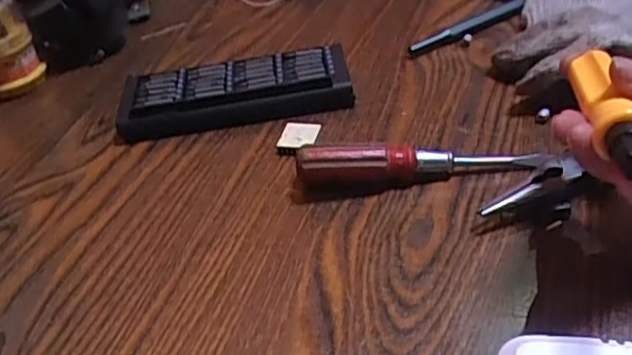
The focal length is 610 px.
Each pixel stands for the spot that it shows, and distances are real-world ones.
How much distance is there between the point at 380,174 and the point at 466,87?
0.351 ft

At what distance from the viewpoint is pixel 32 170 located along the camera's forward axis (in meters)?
0.390

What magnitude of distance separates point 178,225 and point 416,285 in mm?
134

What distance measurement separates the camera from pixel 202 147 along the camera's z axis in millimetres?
390

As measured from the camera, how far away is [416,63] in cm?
43.3

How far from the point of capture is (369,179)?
33.4cm

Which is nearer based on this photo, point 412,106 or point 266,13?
point 412,106

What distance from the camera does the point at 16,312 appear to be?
11.90 inches

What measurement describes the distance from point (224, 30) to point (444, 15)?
0.181 m

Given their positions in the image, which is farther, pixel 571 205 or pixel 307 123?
pixel 307 123

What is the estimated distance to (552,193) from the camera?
307mm

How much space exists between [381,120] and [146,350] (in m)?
0.198

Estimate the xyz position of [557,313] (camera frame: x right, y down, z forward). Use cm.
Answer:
(10.7, 6.0, 27.0)

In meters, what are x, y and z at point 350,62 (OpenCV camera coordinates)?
(0.024, -0.080, 0.426)

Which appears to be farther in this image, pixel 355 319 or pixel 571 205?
pixel 571 205

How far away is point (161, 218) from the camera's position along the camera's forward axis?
0.342 m

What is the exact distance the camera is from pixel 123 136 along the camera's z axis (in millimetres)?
401

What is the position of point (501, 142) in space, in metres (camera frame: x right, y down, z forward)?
(0.107, -0.021, 0.355)

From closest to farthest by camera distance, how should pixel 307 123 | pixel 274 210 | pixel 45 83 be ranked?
pixel 274 210 → pixel 307 123 → pixel 45 83

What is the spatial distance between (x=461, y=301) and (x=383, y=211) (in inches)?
2.73

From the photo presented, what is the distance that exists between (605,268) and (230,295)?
0.176m

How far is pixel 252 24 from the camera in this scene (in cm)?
50.8

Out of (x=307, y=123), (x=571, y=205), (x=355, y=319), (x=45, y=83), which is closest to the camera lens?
(x=355, y=319)
